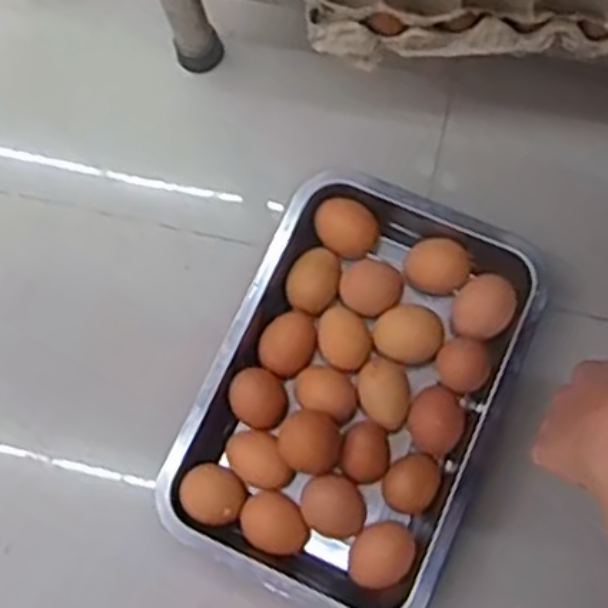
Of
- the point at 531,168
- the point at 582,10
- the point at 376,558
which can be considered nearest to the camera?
the point at 582,10

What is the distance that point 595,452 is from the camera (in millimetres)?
390

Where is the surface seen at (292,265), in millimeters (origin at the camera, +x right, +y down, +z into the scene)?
(-9, -31, 703)

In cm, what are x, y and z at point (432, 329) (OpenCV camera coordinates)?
(9.9, 1.9, 68.4)

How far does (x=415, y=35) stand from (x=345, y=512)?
13.56 inches

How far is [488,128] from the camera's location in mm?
735

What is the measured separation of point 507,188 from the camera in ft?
2.389

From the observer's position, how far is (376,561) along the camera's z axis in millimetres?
656

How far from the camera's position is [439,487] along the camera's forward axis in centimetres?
68.9

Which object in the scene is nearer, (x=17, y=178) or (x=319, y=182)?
(x=319, y=182)

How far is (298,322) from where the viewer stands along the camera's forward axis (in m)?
0.697

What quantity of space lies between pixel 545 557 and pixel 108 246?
0.428 m

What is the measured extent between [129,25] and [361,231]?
0.297 meters

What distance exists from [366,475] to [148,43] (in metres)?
0.431

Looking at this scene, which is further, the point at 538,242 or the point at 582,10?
the point at 538,242

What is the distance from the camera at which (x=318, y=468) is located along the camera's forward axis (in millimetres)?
655

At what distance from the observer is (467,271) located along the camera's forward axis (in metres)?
0.700

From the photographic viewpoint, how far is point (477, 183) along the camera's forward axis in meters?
0.730

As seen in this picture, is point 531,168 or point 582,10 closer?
point 582,10

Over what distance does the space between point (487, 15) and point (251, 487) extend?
38.1cm

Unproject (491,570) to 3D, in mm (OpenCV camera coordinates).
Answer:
(142, 200, 683)

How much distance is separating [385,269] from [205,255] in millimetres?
151

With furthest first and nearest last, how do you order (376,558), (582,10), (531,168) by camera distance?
1. (531,168)
2. (376,558)
3. (582,10)
